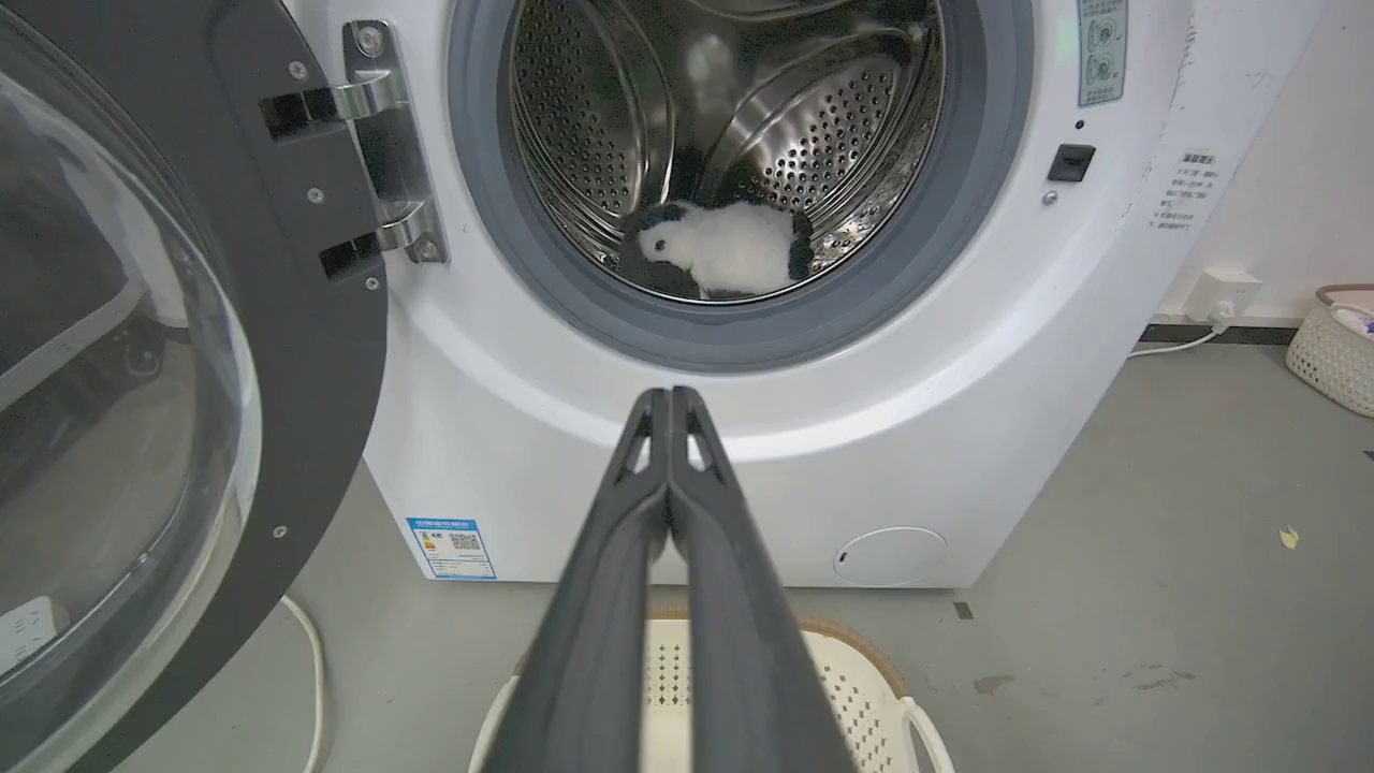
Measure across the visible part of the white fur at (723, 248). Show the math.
Physical size ≈ 16.1 cm
Edge pixels: (641, 250), (789, 247)
Apparent size = √((789 − 641)² + (250 − 247)²) = 148 px
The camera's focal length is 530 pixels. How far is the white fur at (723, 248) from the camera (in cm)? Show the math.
Distance from the camera = focal length × physical size / apparent size = 530 × 16.1 / 148 = 57.7 cm
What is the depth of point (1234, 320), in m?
0.924
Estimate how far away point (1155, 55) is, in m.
0.270
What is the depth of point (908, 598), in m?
0.596
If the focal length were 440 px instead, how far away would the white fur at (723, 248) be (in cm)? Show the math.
Distance from the camera = focal length × physical size / apparent size = 440 × 16.1 / 148 = 47.9 cm
